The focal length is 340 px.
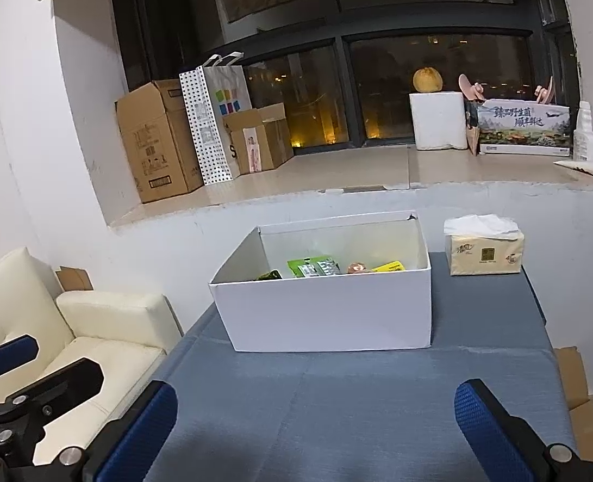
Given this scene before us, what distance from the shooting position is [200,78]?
93.6cm

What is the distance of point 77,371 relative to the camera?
0.405 ft

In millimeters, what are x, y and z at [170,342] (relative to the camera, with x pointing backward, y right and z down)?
(-1014, -418, 323)

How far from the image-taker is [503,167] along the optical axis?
67.7cm

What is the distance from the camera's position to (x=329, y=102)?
1158mm

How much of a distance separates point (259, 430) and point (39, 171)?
123.2cm

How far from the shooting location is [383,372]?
1.239 feet

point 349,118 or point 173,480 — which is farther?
point 349,118

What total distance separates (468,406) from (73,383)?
16.3cm

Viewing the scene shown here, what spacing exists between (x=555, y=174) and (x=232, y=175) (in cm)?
92.9

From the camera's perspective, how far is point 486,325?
16.00 inches

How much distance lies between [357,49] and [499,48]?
0.509m

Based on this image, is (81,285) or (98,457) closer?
(98,457)

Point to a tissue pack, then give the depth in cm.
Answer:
[485, 250], 49.7 cm

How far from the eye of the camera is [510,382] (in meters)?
0.308

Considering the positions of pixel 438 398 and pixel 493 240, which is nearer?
pixel 438 398

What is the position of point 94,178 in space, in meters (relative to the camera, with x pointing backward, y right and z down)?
(-0.927, -0.645, -0.222)

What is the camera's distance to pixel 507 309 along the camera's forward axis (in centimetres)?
42.4
